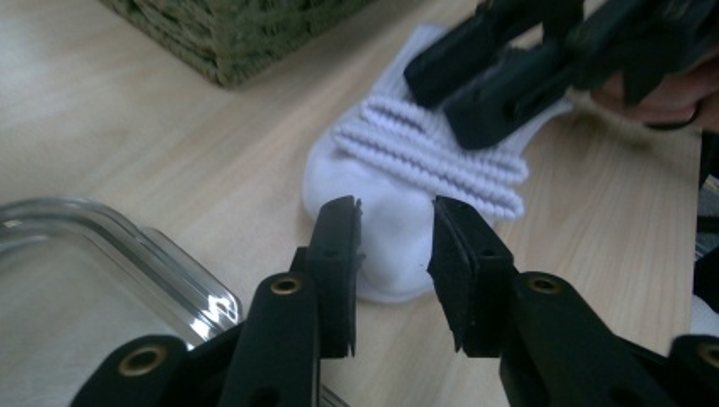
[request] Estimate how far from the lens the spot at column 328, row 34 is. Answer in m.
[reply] Somewhere near 0.205 m.
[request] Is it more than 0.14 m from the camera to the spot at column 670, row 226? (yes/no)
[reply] Yes
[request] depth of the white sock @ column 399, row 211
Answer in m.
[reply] Approximately 0.127 m.
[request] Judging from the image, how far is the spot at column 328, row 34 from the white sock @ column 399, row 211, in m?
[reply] Approximately 0.128 m.
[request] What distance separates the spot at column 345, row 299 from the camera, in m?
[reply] Roughly 0.073 m.
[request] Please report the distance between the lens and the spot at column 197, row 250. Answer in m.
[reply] It's about 0.127 m away.
